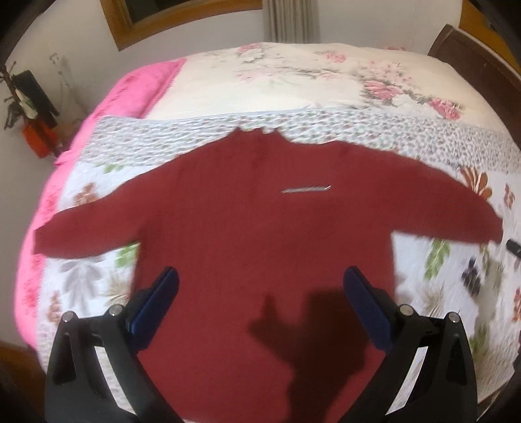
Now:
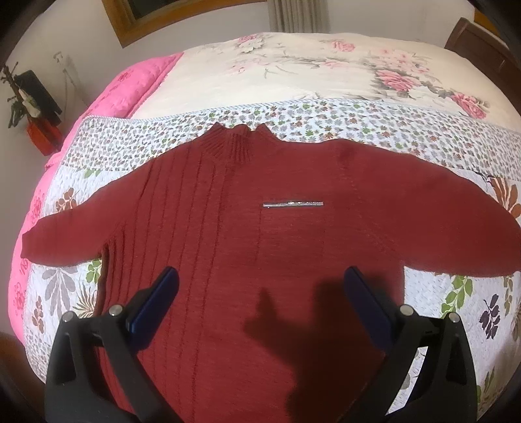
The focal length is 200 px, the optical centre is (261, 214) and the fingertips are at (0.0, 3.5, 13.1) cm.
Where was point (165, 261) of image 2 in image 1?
[193, 250]
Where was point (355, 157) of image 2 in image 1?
[351, 155]
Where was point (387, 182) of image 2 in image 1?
[374, 172]
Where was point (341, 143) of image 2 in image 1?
[339, 144]
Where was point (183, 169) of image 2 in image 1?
[210, 164]
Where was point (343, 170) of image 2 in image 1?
[341, 165]
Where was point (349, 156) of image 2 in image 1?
[346, 154]
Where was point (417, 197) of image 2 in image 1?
[397, 182]
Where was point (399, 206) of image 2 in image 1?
[383, 190]
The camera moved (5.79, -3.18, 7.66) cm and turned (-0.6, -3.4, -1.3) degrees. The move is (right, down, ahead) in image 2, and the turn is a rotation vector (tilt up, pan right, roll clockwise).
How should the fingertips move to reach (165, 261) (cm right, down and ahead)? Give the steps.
Match in image 1: (193, 250)
Lens distortion: too large to triangulate
Depth by eye ≈ 25.8 cm
Right of the camera ≈ -13.8 cm
Down from the camera ≈ 6.8 cm
From the fingertips = (right, down, depth) - fingertips = (-13.8, 6.8, 25.8) - (0.0, 3.5, 13.1) = (-13.8, 3.3, 12.7) cm
Would the fingertips close on that exact spot? no
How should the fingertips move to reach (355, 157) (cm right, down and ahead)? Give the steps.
Match in image 1: (351, 155)
Lens distortion: too large to triangulate
Depth by eye ≈ 26.3 cm
Right of the camera ≈ 13.9 cm
Down from the camera ≈ -8.3 cm
From the fingertips = (right, down, depth) - fingertips = (13.9, -8.3, 26.3) - (0.0, 3.5, 13.1) = (13.9, -11.8, 13.2) cm
Would the fingertips close on that exact spot? no
